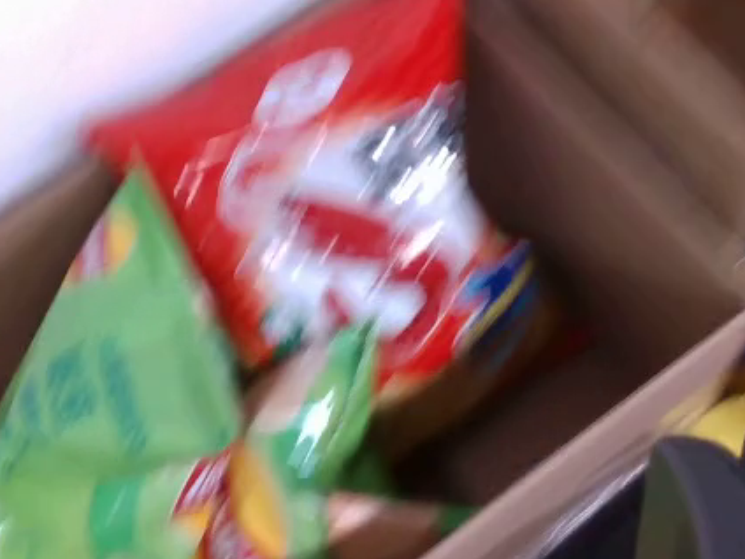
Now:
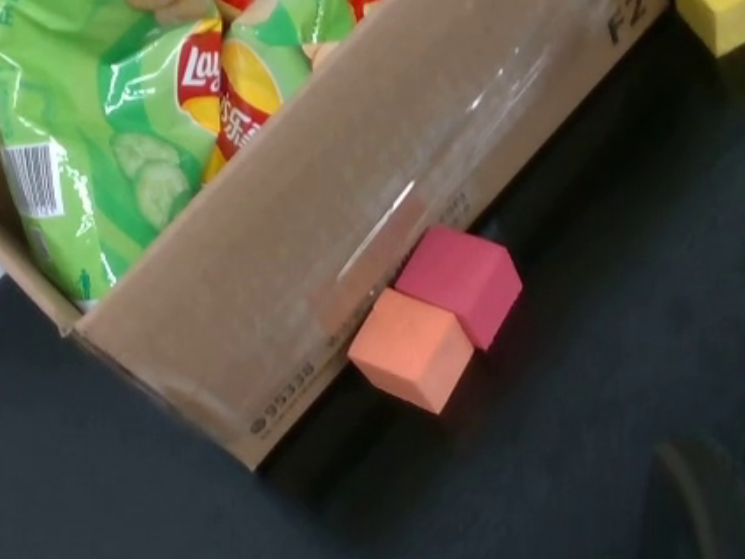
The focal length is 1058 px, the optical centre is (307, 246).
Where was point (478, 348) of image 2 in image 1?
out of view
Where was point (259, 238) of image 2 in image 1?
out of view
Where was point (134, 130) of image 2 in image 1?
[117, 551]
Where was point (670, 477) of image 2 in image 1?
on the gripper
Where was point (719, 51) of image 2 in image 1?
hidden
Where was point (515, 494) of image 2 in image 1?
out of view
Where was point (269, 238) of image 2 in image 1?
out of view
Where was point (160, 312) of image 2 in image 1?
out of view
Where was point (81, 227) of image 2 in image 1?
out of view
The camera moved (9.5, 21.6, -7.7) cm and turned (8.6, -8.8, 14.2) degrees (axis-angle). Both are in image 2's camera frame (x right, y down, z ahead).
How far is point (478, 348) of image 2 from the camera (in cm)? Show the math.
Same point in image 1: out of view, so can't triangulate
Depth by eye ≈ 47.0 cm
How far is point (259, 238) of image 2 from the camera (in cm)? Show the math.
Same point in image 1: out of view, so can't triangulate
Depth by eye ≈ 39.6 cm
